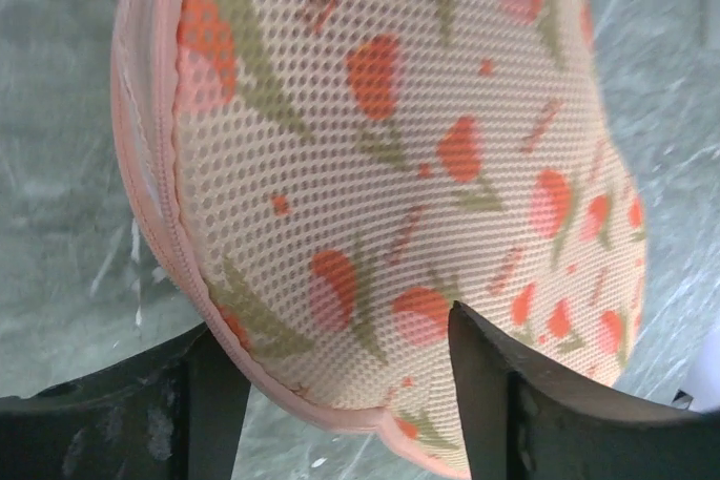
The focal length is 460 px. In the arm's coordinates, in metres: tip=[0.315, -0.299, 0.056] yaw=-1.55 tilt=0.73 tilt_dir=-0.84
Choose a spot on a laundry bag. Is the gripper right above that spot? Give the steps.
Laundry bag: pixel (374, 173)
Going straight down, the gripper lands at: (353, 308)
Gap right in the picture ≈ 0.004 m
Gap up in the picture ≈ 0.045 m
Picture right, in the arm's axes = (cos(yaw), sin(yaw)) = (cos(-1.55), sin(-1.55)) = (0.021, -1.000)
Picture up, in the arm's axes = (-sin(yaw), cos(yaw)) = (1.000, 0.021)
Move = gap right * picture right + gap up * picture up = 0.004 * (0.021, -1.000) + 0.045 * (1.000, 0.021) = (0.045, -0.003) m
Target = tip + move = (0.315, -0.299) + (0.045, -0.003) = (0.360, -0.302) m
Distance to move = sqrt(0.045^2 + (-0.003)^2) = 0.045 m
Lined up (within 0.02 m)? 0.045 >= 0.02, so no
